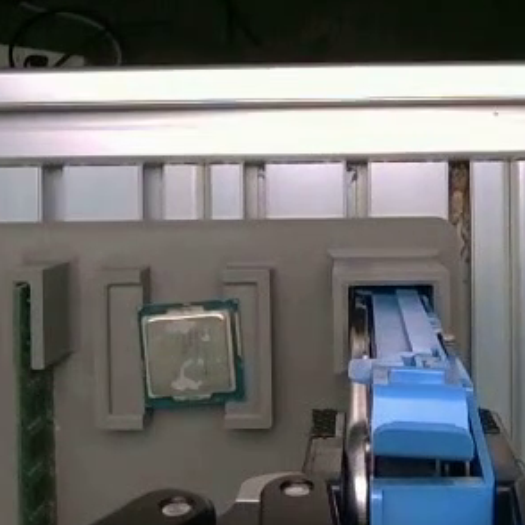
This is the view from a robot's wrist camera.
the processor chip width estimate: 3.7 centimetres.
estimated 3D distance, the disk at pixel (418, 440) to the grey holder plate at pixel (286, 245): 15.4 centimetres.
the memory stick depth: 24.6 centimetres.
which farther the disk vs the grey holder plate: The grey holder plate.
